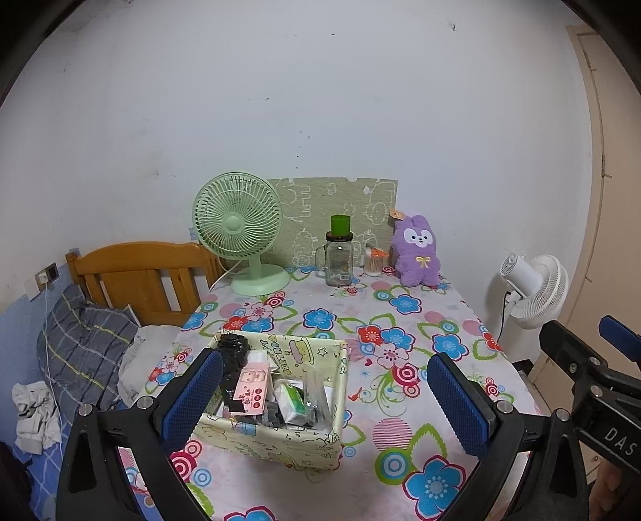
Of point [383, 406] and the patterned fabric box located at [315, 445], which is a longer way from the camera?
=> point [383, 406]
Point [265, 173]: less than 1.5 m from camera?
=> yes
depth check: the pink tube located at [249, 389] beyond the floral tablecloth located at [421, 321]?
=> no
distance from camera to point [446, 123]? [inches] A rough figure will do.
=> 23 in
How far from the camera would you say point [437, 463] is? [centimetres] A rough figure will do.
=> 24 cm
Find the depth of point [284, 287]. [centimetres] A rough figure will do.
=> 68 cm
